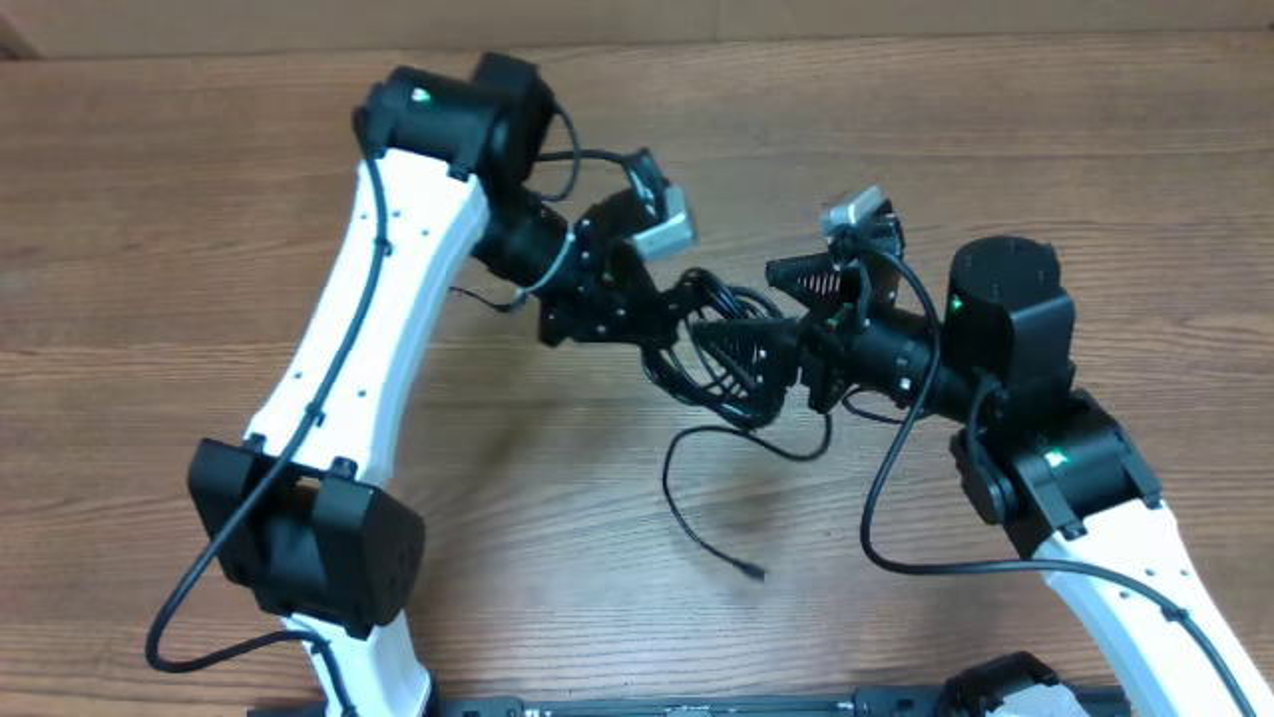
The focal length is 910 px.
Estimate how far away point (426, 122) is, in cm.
49.9
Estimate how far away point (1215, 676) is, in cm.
43.4
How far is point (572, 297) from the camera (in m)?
0.60
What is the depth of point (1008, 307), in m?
0.48
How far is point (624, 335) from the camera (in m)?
0.66
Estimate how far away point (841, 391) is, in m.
0.61
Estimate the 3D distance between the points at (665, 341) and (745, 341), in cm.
9.8
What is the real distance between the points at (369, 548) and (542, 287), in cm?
22.7
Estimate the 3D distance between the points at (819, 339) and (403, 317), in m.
0.25
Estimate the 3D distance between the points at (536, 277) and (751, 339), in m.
0.15
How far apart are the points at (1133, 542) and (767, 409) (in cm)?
22.2
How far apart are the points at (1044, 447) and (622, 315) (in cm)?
30.1
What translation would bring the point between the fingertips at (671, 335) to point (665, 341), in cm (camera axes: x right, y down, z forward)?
-0.5, 0.4, -0.2
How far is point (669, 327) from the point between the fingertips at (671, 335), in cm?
1.4
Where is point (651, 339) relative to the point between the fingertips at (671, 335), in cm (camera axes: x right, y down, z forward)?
-1.5, 0.3, -0.7
